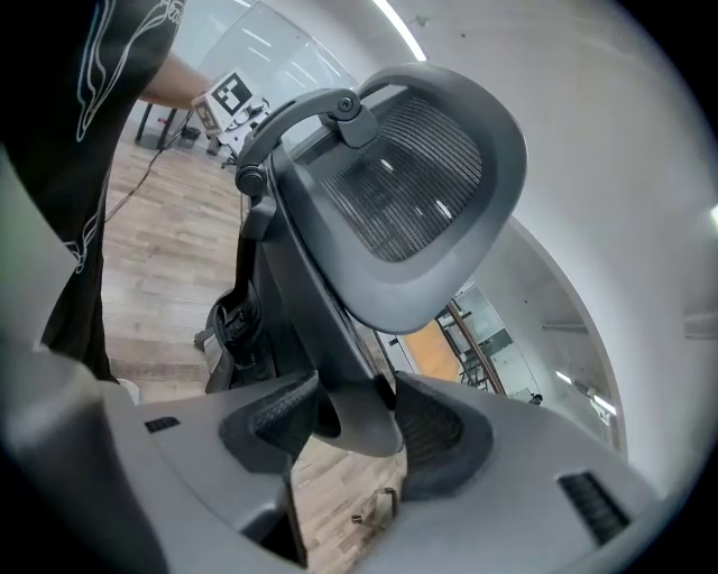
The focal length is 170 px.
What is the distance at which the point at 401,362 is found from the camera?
192.3 centimetres

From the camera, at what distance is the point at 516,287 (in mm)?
4367

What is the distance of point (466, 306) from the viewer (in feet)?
22.219

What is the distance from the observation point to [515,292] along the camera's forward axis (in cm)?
448.6

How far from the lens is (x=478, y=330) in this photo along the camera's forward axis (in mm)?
6280

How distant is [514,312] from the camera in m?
4.798
